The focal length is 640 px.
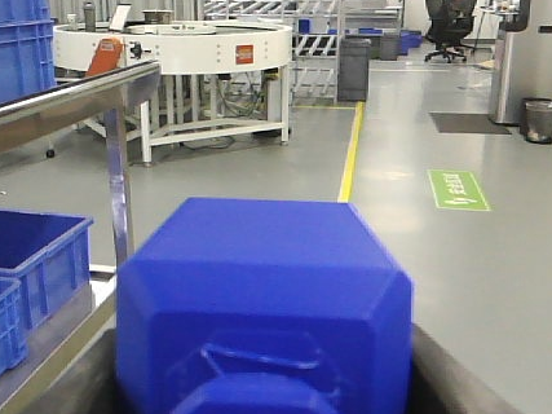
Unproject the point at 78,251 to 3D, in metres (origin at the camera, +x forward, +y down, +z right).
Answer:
(1.539, 0.109, -0.478)

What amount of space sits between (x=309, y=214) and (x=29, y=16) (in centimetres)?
125.9

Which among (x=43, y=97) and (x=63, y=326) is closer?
(x=43, y=97)

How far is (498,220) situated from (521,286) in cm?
76.3

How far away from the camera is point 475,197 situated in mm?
3614

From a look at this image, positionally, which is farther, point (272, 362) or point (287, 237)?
point (287, 237)

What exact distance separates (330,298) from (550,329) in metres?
2.405

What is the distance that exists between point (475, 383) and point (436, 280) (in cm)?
260.3

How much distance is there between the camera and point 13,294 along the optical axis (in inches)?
48.44

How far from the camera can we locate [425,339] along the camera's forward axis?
0.377 feet

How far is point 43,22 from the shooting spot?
1.255 metres

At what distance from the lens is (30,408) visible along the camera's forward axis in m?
0.088

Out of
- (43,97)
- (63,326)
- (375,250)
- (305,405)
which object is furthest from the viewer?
(63,326)

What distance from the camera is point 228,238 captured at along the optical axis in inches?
4.27

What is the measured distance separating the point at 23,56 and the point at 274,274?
1259mm

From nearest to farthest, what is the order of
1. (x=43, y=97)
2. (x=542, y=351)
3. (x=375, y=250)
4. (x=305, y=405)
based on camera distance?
(x=305, y=405), (x=375, y=250), (x=43, y=97), (x=542, y=351)

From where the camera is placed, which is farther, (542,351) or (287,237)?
(542,351)

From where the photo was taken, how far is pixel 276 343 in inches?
3.48

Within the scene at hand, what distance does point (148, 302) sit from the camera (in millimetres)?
90

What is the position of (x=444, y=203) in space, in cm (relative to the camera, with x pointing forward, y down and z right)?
(351.4, -1.7, 91.5)

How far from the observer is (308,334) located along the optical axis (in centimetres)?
8.8

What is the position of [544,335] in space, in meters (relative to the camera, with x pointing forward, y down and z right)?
(2.215, 0.439, 0.915)
